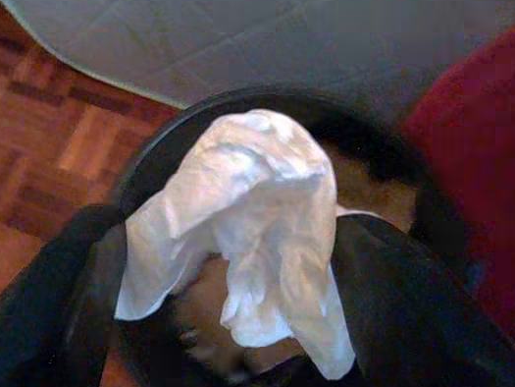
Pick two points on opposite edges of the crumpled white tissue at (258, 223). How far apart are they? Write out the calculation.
Actual span ≈ 6.3 cm
Edges: (228, 330), (288, 117)
Span in the image = sqrt((288 - 228)^2 + (330 - 117)^2) = 221 px
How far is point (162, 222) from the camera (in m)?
0.092
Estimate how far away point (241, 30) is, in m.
0.420
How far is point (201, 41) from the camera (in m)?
0.466
